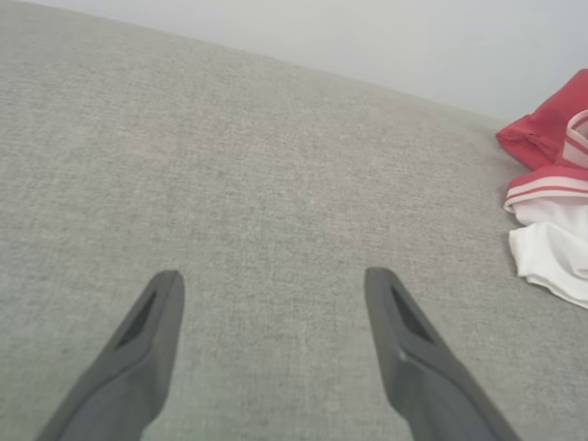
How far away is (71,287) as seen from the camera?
17.8 cm

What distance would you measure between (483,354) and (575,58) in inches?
21.97

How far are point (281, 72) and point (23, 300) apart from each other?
247mm

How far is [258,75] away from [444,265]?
0.628ft

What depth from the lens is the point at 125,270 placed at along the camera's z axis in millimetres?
188

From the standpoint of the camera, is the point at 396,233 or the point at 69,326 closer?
the point at 69,326

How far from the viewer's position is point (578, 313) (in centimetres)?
23.6

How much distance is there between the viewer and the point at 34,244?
187 millimetres

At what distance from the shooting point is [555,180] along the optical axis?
268 millimetres

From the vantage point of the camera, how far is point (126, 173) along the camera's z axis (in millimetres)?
226

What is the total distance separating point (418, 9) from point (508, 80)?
17.5cm

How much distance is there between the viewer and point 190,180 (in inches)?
9.19

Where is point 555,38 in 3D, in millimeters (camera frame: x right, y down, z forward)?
(331, -231, 577)

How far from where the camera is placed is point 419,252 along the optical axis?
235 millimetres

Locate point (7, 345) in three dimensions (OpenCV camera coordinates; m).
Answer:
(-0.101, 0.044, 0.157)

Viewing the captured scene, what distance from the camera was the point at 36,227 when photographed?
193mm

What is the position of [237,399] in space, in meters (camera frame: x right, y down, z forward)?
(-0.021, 0.064, 0.166)

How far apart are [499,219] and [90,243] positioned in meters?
0.222

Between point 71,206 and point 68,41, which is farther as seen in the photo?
point 68,41

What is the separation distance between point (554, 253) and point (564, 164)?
0.206 feet
